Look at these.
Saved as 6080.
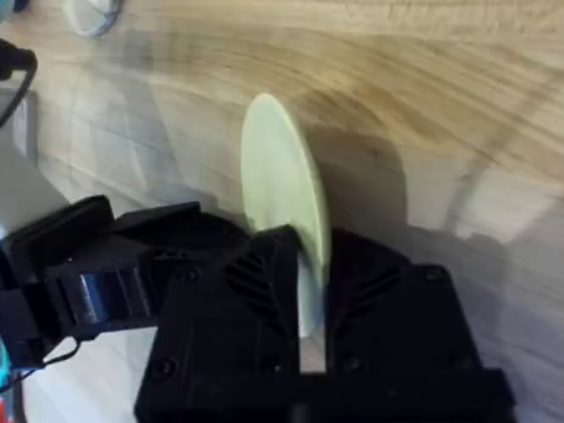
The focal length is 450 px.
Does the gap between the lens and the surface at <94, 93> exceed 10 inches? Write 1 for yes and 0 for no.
1

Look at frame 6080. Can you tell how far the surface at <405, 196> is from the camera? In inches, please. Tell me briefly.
The surface at <405, 196> sits about 8.0 inches away.

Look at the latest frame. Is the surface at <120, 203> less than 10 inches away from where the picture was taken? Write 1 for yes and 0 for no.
0

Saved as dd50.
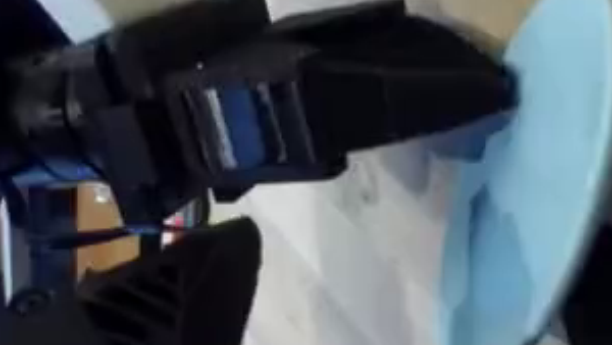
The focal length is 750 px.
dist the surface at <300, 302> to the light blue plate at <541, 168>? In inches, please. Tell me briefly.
Approximately 10.2 inches.

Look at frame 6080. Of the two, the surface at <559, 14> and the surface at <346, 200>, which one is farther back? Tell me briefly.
The surface at <346, 200> lies farther out.

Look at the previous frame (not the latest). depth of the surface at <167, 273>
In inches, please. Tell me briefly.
It's about 8.6 inches away.

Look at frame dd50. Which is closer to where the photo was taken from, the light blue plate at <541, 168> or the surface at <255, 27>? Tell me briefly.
The light blue plate at <541, 168> is closer to the camera.

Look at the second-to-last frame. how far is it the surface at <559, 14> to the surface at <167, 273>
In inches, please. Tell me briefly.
I get 7.6 inches.

